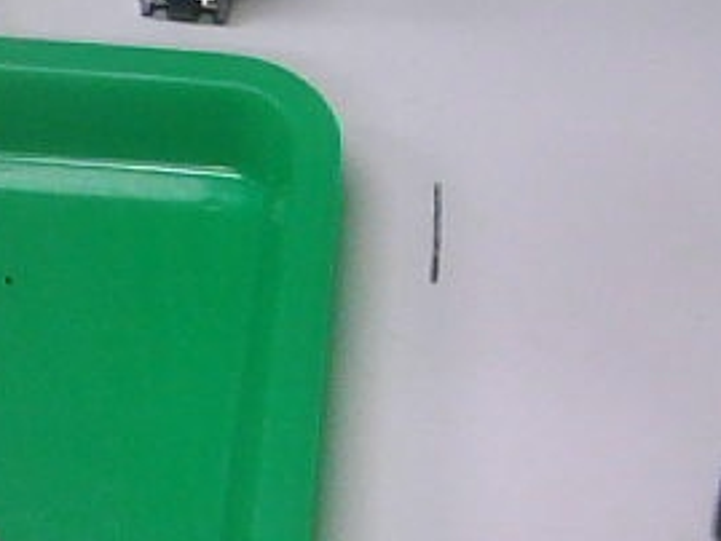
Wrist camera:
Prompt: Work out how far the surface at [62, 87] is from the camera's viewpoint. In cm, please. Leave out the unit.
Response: 39.2

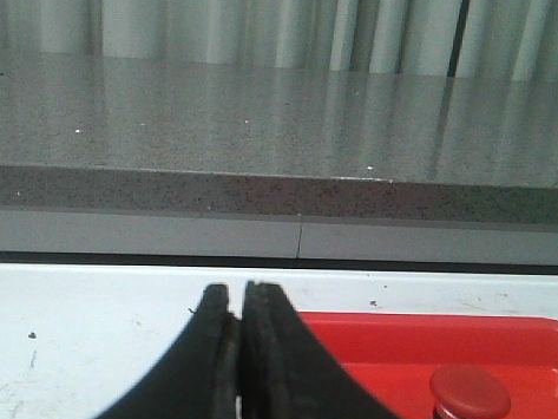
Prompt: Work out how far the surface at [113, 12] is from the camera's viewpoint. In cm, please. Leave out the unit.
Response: 103.3

